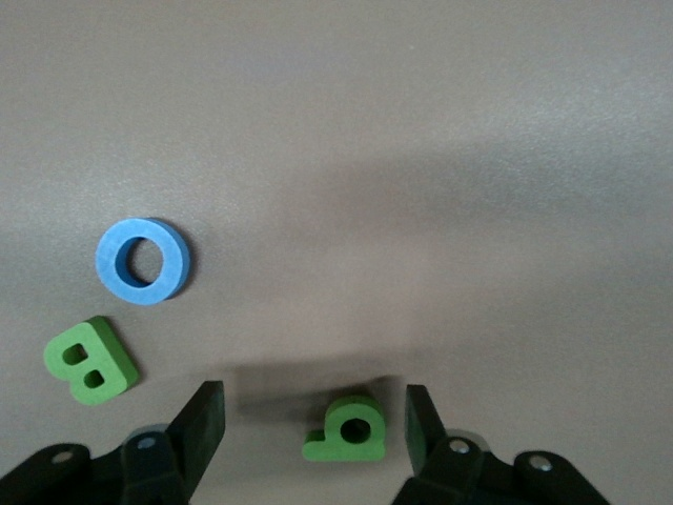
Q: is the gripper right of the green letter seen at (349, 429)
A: No
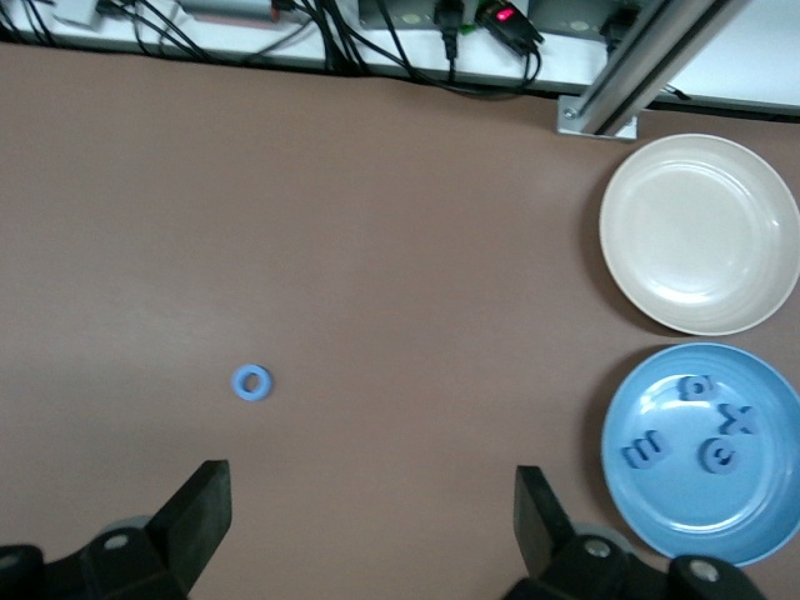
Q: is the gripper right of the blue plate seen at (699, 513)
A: No
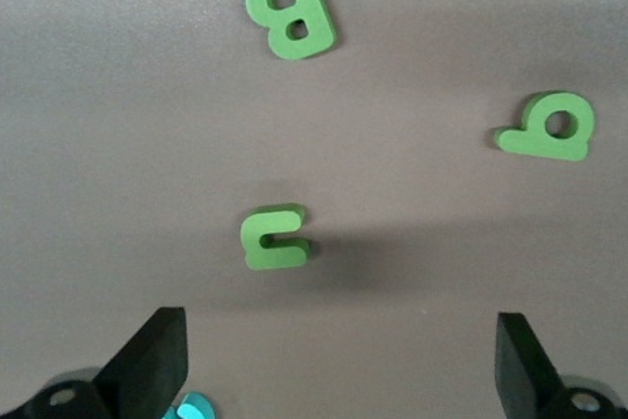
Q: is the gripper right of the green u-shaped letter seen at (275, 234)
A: Yes
